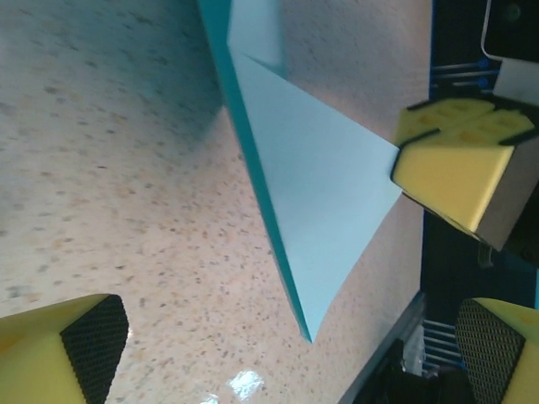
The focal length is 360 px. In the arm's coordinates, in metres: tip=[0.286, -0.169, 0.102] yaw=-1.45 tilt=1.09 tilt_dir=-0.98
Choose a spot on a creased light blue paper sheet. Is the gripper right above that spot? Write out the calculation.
Creased light blue paper sheet: at (319, 170)
Where the gripper would land: (86, 260)
Error right in the picture ≈ 0.033 m
Error up in the picture ≈ 0.036 m
Picture right, in the arm's axes = (cos(yaw), sin(yaw)) = (cos(-1.45), sin(-1.45)) = (0.121, -0.993)
Picture up, in the arm's axes = (-sin(yaw), cos(yaw)) = (0.993, 0.121)
Move = error right * picture right + error up * picture up = 0.033 * (0.121, -0.993) + 0.036 * (0.993, 0.121) = (0.040, -0.028) m
New position = tip + move = (0.286, -0.169) + (0.040, -0.028) = (0.326, -0.197) m
Distance to move = sqrt(0.040^2 + (-0.028)^2) = 0.049 m
Lined up (within 0.02 m)? 0.049 >= 0.02, so no
